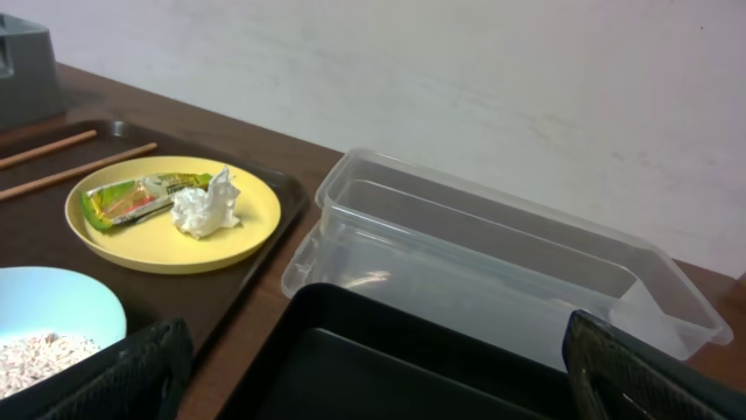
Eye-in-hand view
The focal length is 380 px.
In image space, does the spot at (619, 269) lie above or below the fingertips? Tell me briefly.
In the image, the spot at (619, 269) is above the fingertips.

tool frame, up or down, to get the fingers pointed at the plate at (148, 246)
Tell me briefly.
You'd move down.

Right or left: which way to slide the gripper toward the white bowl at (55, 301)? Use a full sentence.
For alignment with the white bowl at (55, 301), the direction of travel is left.

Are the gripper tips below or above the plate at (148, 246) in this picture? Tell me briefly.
The gripper tips appear below the plate at (148, 246) in the picture.

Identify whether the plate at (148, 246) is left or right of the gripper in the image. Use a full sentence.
The side of the gripper that the plate at (148, 246) is on is the left.

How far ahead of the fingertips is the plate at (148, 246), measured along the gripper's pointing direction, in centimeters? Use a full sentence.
The approach depth from the fingertips to the plate at (148, 246) is about 20.8 centimeters.

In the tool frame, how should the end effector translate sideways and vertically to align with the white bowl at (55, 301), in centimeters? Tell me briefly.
Go 19.3 centimeters left and 7.6 centimeters down.

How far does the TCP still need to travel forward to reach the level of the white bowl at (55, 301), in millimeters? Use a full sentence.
The fingertips would draw even with the white bowl at (55, 301) after a forward move of 112 millimeters.

